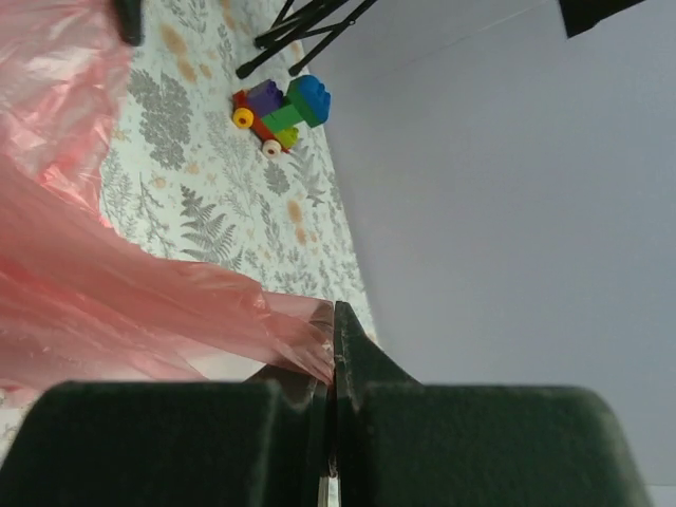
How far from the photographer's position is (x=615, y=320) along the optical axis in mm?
648

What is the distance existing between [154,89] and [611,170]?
0.662 metres

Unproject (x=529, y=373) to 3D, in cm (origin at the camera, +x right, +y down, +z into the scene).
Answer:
(32.9, 19.8, 70.9)

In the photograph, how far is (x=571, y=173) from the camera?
2.183 ft

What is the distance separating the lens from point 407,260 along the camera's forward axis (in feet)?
2.621

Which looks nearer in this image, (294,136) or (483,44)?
(294,136)

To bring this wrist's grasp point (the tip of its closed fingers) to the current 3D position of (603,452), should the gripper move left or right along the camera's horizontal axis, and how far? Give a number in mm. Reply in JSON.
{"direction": "right", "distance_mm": 21}

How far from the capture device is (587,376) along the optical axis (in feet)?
2.196

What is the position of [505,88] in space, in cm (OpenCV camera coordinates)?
(28.5, -29.0, 70.4)

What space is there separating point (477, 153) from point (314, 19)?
1.151ft

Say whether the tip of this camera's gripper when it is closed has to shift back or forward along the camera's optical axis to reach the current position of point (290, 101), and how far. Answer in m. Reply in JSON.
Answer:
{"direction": "forward", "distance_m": 0.424}

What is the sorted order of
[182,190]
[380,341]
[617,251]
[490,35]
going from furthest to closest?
[380,341] > [490,35] > [617,251] > [182,190]

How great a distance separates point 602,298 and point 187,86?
2.263 feet

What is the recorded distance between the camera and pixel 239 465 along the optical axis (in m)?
0.031

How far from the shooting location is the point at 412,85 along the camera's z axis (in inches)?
30.54

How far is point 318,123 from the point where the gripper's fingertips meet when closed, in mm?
497

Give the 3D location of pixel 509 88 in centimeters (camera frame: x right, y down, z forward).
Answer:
(29.1, -28.9, 70.0)

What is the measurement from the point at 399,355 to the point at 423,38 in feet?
1.972

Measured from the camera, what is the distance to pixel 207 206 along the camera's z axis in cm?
50.7

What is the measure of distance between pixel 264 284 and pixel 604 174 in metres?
0.550

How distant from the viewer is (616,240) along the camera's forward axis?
2.107ft

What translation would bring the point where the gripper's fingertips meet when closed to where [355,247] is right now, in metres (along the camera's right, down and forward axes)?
(0.036, -0.040, 0.689)

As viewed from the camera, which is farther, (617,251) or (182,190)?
(617,251)

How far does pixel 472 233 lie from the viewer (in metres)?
0.741

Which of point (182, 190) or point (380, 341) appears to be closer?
point (182, 190)

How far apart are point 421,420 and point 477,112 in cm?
78.2

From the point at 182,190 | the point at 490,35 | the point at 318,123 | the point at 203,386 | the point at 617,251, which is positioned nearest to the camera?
the point at 203,386
